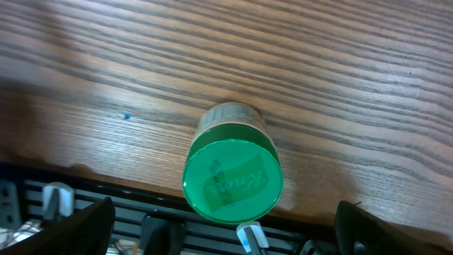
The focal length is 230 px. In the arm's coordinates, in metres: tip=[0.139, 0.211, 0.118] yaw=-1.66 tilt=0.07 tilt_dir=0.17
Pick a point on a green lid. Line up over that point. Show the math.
Green lid: at (231, 177)
Where the gripper would land: (226, 155)
Error right in the image: about 0.003 m
Error up in the image: about -0.016 m
Image right, in the arm's axes = (cos(yaw), sin(yaw)) = (cos(-1.66), sin(-1.66)) = (-0.089, -0.996)
Image up, in the arm's axes = (-sin(yaw), cos(yaw)) = (0.996, -0.089)
Move = error right * image right + error up * image up = 0.003 * (-0.089, -0.996) + (-0.016) * (0.996, -0.089) = (-0.016, -0.002) m
Goal = tip + move = (0.139, 0.211) + (-0.016, -0.002) = (0.123, 0.209) m
Length of the move = sqrt((-0.016)^2 + (-0.002)^2) = 0.016 m
Lined up before the move (within 0.02 m)? 0.016 < 0.02, so yes
